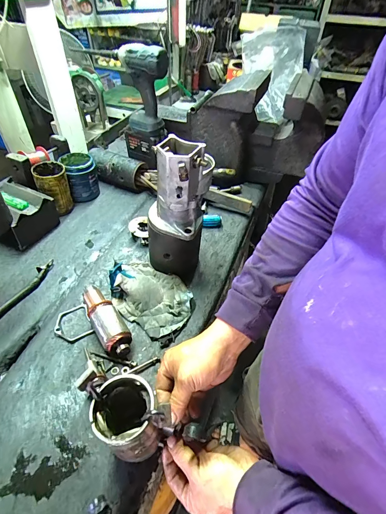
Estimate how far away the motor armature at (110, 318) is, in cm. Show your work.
Edge pixels: (89, 285), (126, 359)
Real span across the view ≈ 15.1 cm
Span in pixels = √((126 − 89)² + (359 − 285)²) = 83 px
Focal length ≈ 290 px
Depth = focal length × real span ÷ span in pixels = 290 × 15.1 ÷ 83 = 52.8 cm
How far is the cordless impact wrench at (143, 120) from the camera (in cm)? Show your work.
Edge pixels: (149, 45), (149, 168)
Real span across the view ≈ 33.5 cm
Span in pixels = 168 − 45 = 123 px
Depth = focal length × real span ÷ span in pixels = 290 × 33.5 ÷ 123 = 79.0 cm
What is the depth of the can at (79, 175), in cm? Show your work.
Edge pixels: (74, 152), (91, 201)
Real span across the view ≈ 14.0 cm
Span in pixels = √((91 − 74)² + (201 − 152)²) = 52 px
Depth = focal length × real span ÷ span in pixels = 290 × 14.0 ÷ 52 = 78.1 cm
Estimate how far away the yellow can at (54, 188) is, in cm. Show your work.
Edge pixels: (45, 161), (61, 216)
Real span across the view ≈ 14.4 cm
Span in pixels = √((61 − 45)² + (216 − 161)²) = 57 px
Depth = focal length × real span ÷ span in pixels = 290 × 14.4 ÷ 57 = 73.3 cm
